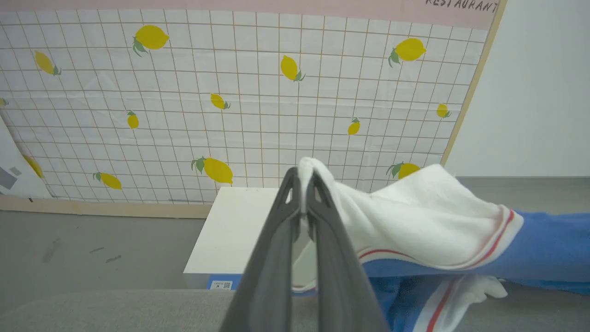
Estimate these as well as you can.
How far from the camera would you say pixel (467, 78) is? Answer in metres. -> 0.514 m
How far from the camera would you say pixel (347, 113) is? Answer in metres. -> 0.551 m
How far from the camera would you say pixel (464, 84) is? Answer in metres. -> 0.521 m
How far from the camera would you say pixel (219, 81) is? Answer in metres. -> 0.509 m
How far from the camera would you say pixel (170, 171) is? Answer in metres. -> 0.624 m
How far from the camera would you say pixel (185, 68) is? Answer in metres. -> 0.492 m
